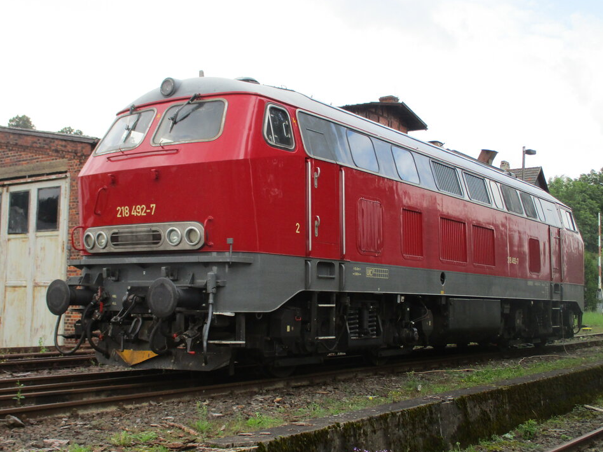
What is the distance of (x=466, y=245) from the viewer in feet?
39.2

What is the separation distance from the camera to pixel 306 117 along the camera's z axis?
8.37 meters

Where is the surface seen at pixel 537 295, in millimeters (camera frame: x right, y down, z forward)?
(5176, 1519, 15014)

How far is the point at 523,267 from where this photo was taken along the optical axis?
567 inches

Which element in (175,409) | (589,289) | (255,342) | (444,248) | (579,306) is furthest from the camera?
(589,289)

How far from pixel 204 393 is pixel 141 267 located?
1573 millimetres

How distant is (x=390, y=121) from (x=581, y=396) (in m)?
23.4

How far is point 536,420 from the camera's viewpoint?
7.60 metres

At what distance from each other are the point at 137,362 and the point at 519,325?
31.2 feet

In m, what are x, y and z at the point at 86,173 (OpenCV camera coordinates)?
(-2.68, -0.66, 8.38)

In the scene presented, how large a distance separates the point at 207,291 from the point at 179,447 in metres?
2.61

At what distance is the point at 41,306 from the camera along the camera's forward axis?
49.4ft

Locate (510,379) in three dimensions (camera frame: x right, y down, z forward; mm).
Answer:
(2436, 1796, 7982)

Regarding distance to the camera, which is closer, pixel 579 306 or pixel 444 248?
pixel 444 248

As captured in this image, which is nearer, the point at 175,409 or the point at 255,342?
the point at 175,409

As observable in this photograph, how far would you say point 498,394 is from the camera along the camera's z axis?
23.0 ft

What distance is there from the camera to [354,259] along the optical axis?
8.82m

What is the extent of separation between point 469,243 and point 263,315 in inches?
217

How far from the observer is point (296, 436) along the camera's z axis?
468 cm

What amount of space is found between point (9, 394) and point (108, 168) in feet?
9.23

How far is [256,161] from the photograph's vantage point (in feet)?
24.4

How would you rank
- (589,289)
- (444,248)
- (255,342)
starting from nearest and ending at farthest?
(255,342)
(444,248)
(589,289)
